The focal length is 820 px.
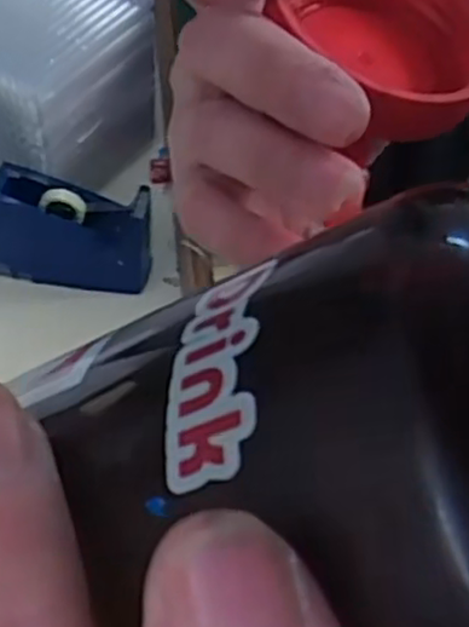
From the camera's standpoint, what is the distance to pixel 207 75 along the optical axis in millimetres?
183

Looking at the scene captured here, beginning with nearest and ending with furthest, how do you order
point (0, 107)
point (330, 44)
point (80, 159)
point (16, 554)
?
point (16, 554), point (330, 44), point (0, 107), point (80, 159)

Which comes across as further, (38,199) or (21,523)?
(38,199)

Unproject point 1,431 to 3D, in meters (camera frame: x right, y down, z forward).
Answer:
(-0.023, 0.012, 0.080)

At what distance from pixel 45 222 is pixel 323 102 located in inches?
19.87

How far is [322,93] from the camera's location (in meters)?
0.16

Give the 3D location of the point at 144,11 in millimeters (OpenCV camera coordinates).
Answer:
(-73, -243, 646)

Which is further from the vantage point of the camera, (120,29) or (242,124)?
(120,29)

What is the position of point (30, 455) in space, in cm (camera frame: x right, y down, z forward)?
(-2.0, 1.4, 7.9)

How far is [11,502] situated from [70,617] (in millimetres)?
11

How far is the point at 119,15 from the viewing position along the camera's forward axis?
646mm

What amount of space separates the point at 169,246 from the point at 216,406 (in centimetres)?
63.3

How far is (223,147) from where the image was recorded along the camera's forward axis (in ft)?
0.61

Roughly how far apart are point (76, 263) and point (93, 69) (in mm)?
154

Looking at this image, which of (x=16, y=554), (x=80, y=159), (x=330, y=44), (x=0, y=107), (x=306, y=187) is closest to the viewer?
(x=16, y=554)

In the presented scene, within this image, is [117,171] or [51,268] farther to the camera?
[117,171]

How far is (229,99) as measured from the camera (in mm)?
180

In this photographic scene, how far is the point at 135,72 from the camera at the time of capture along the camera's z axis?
0.69 metres

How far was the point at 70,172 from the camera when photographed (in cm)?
68.8

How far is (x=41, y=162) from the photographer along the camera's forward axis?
65.4 cm

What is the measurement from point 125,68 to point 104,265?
0.17 m

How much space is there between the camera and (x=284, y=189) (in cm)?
17.3
